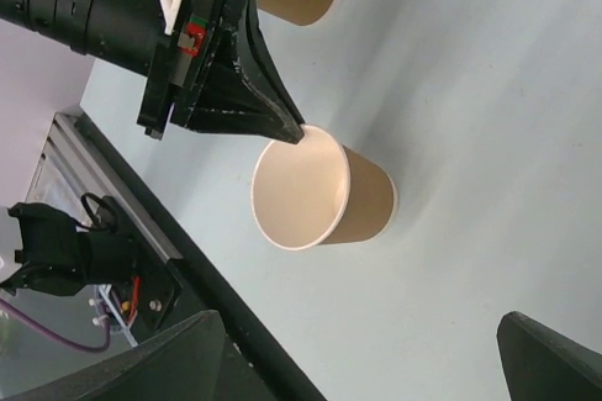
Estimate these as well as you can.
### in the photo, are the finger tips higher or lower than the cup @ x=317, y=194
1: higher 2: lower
2

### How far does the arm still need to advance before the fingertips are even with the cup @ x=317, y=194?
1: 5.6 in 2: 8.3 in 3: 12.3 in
2

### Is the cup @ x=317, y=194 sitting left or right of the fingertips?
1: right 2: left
2

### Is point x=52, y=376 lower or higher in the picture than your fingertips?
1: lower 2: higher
1

